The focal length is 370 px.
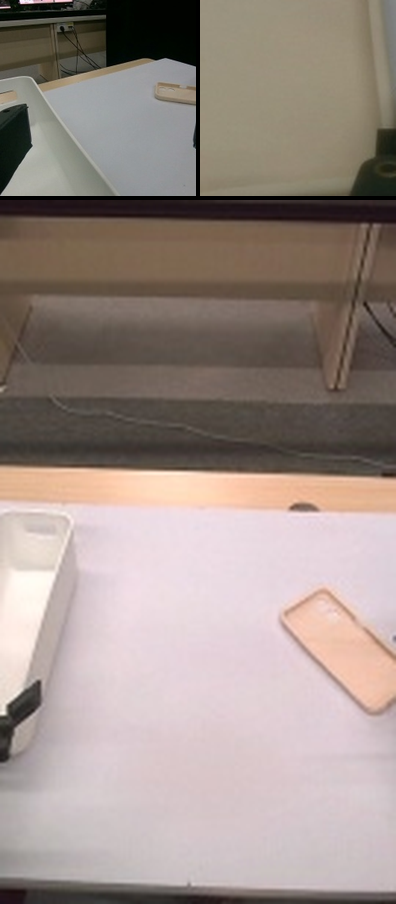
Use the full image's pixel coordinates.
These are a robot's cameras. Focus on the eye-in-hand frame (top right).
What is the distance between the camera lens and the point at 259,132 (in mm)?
106

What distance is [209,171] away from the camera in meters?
0.11

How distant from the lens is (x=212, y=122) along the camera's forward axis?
0.11 m

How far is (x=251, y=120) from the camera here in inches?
4.22
